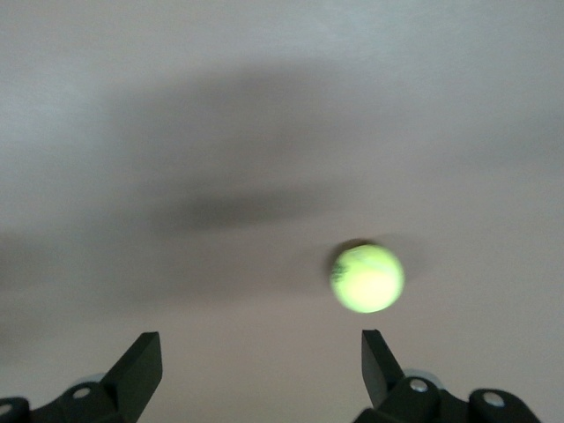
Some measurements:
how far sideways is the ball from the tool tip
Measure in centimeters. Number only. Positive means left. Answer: -9.3
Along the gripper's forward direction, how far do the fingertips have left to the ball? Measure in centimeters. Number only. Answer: 16.6
